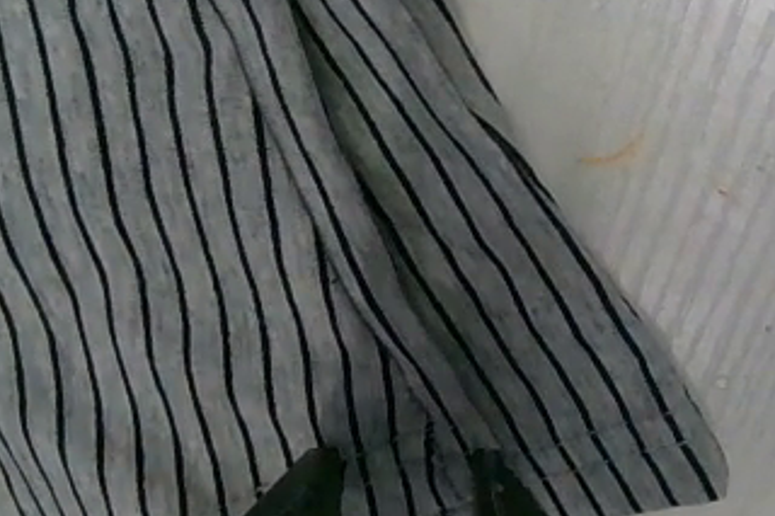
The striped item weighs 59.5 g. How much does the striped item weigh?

The striped item weighs 59.5 g.

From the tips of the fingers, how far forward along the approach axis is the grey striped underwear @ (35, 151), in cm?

About 3.2 cm

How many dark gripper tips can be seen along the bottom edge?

Two gripper tips

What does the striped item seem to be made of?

It seems to be made of soft fabric.

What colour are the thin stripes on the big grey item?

The thin stripes are black.

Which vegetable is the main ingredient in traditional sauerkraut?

Cabbage

